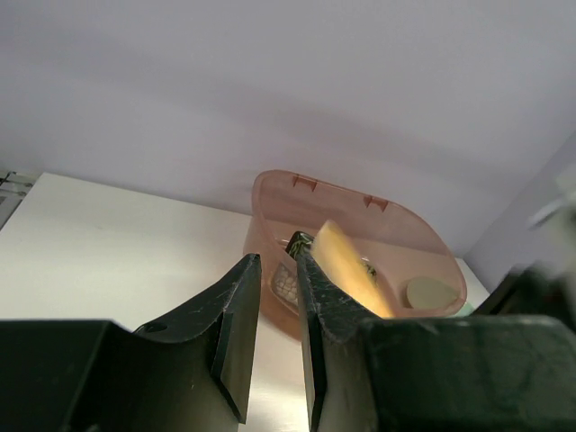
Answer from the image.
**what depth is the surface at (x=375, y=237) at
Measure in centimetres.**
The range from the camera to the surface at (x=375, y=237) is 82.6 centimetres.

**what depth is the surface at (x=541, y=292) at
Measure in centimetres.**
The range from the camera to the surface at (x=541, y=292) is 17.2 centimetres.

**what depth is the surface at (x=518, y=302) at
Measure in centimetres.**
The range from the camera to the surface at (x=518, y=302) is 18.5 centimetres.

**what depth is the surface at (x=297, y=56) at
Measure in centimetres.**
The range from the camera to the surface at (x=297, y=56) is 62.7 centimetres.

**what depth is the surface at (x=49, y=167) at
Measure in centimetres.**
The range from the camera to the surface at (x=49, y=167) is 66.6 centimetres.

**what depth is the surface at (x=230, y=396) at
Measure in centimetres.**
The range from the camera to the surface at (x=230, y=396) is 8.4 centimetres.

